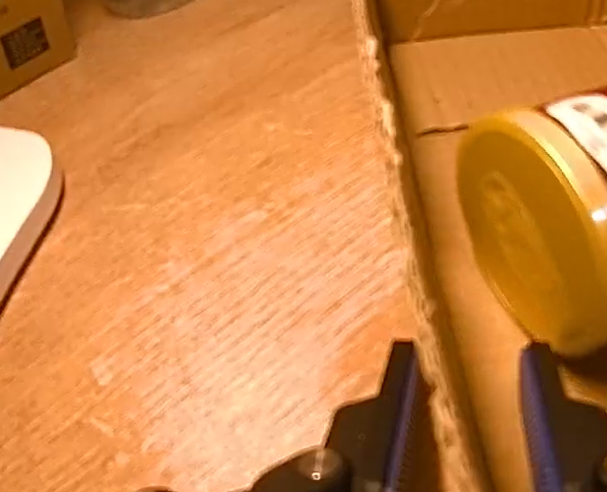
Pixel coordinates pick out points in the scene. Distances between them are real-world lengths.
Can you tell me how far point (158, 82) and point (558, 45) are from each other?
6.42 inches

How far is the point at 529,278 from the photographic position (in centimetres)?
11.2

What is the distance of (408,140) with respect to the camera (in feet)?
0.565

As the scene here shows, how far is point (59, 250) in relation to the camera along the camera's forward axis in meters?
0.168

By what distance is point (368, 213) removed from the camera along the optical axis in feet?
0.533

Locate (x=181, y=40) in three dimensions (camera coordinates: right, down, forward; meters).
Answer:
(-0.059, -0.089, 0.234)

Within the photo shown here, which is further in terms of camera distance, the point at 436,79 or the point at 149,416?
the point at 436,79

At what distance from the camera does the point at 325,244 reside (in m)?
0.158

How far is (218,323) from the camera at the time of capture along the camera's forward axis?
0.481 ft

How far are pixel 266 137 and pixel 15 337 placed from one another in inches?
4.19

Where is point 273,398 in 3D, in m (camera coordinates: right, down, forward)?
(-0.009, 0.037, 0.133)

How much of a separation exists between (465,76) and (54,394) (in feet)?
0.563

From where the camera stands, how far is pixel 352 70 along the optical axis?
0.677ft

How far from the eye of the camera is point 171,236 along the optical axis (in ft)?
0.547

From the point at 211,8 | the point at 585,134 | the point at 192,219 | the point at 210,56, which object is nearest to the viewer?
the point at 585,134

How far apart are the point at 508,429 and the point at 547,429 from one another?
0.035 meters

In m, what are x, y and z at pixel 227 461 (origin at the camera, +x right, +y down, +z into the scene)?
(-0.020, 0.051, 0.124)

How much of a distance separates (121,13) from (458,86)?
0.175m

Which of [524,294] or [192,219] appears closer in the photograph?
[524,294]

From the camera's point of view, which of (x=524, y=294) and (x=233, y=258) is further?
(x=233, y=258)

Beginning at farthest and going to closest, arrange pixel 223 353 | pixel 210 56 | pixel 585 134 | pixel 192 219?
pixel 210 56 → pixel 192 219 → pixel 223 353 → pixel 585 134

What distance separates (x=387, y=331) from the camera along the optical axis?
0.139m

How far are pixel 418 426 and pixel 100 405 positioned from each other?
0.270 feet
